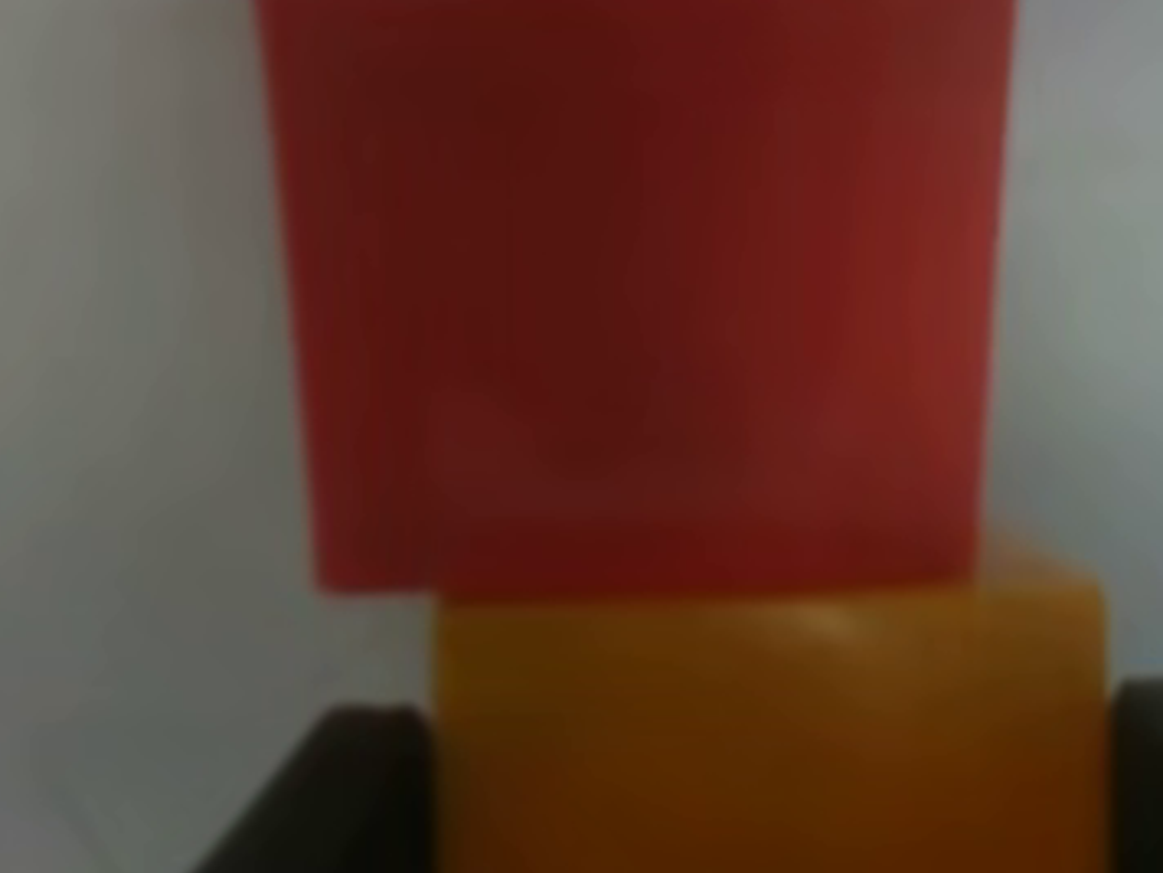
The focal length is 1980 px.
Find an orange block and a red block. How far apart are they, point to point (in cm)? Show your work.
Orange block: at (772, 819), depth ≈ 11.5 cm
Red block: at (635, 181), depth ≈ 10.6 cm
Gap across the image ≈ 3.7 cm
Depth gap = 11.5 - 10.6 = 0.9 cm
Straight-line distance = sqrt(gap across the image^2 + depth gap^2) = sqrt(3.7^2 + 0.9^2) = 3.8 cm
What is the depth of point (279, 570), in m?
0.167
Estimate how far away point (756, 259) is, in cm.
10.8
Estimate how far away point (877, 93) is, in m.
0.106
